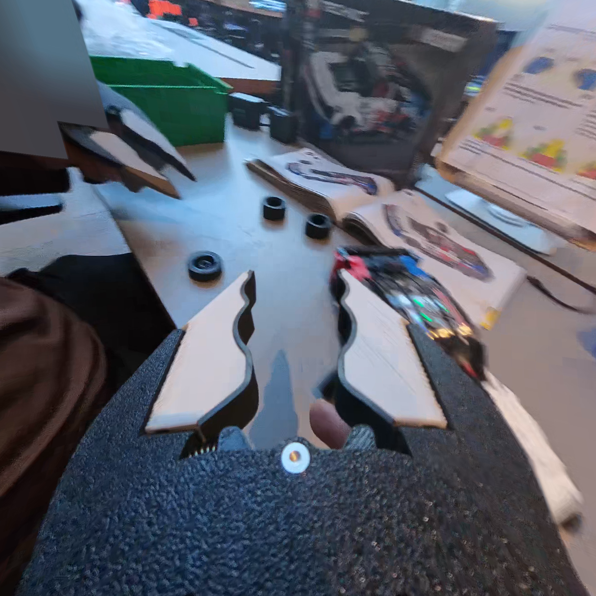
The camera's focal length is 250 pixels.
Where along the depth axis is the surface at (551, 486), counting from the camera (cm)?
17.5

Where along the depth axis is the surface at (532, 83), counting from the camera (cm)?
42.1

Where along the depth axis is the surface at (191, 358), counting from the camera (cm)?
7.9

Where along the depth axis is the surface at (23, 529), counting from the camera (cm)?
19.3

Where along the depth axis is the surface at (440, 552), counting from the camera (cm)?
4.0

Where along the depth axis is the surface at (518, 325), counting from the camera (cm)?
34.4

